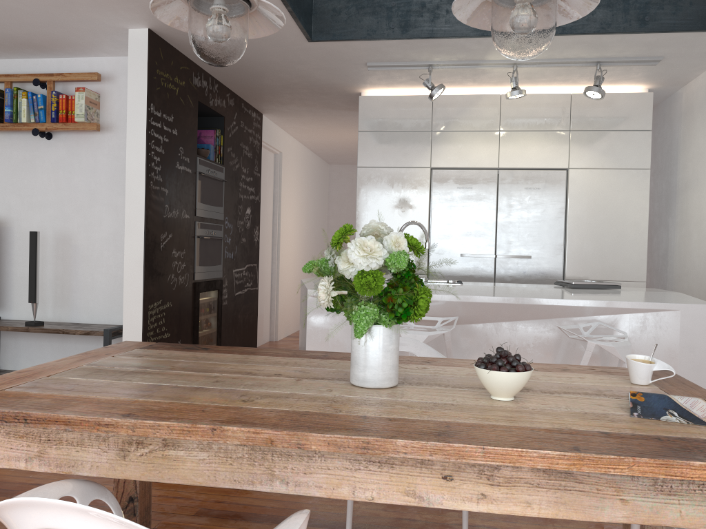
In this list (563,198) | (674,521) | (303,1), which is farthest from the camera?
(563,198)

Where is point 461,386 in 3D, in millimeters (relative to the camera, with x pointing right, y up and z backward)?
(295, -331, -1664)

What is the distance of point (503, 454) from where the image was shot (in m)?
1.14

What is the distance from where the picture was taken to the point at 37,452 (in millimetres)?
1346

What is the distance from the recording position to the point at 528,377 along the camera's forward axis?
149 centimetres

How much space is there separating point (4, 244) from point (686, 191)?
5375mm

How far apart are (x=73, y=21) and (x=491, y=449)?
12.8 feet

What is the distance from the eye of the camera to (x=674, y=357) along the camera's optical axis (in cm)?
314

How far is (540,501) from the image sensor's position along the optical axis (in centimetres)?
118

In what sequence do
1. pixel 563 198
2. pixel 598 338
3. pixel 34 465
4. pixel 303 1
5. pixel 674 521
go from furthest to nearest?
pixel 563 198
pixel 303 1
pixel 598 338
pixel 34 465
pixel 674 521

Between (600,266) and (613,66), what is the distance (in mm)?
1574

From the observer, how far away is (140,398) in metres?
1.43

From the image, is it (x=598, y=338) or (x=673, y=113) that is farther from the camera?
(x=673, y=113)

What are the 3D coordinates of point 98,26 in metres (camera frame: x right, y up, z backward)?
(-1.65, 1.55, -3.97)

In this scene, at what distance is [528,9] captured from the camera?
1512 millimetres

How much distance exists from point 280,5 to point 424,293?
2570mm

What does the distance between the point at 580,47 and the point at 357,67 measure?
1.61 m

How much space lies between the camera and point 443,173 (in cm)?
520

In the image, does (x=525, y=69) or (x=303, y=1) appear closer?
(x=303, y=1)

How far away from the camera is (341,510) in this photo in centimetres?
257

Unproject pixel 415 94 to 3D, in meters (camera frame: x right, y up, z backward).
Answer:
(0.55, 1.49, -5.36)

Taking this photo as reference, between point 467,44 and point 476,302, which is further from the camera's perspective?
point 467,44

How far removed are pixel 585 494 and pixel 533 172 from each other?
13.9 ft
